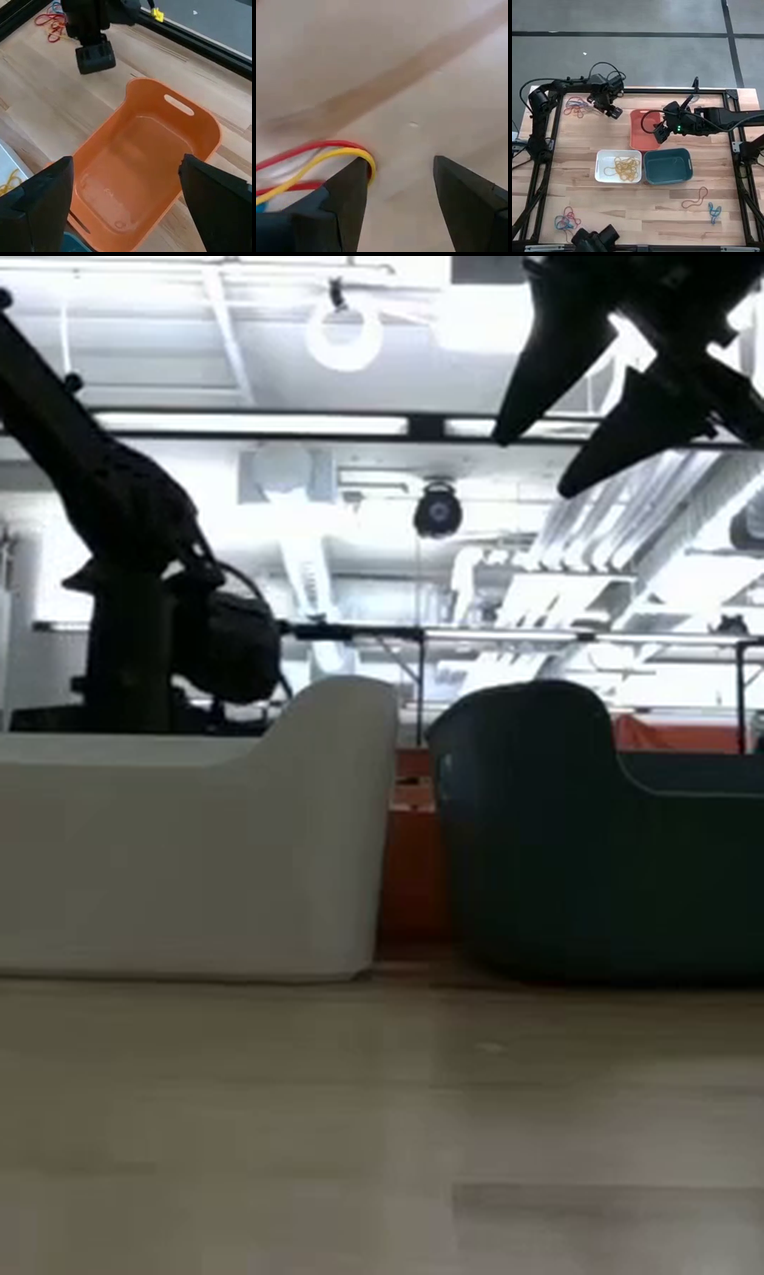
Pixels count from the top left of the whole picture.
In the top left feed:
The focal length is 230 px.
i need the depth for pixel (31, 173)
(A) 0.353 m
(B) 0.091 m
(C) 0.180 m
(A) 0.353 m

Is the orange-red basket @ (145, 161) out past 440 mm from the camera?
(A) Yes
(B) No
(B) No

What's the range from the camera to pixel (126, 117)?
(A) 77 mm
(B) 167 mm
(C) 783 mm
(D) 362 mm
(D) 362 mm

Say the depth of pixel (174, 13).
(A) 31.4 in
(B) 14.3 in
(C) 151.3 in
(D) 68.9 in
(D) 68.9 in

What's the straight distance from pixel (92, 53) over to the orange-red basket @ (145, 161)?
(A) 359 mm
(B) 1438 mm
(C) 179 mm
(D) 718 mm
(C) 179 mm

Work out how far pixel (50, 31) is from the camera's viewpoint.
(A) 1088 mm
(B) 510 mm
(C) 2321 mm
(B) 510 mm

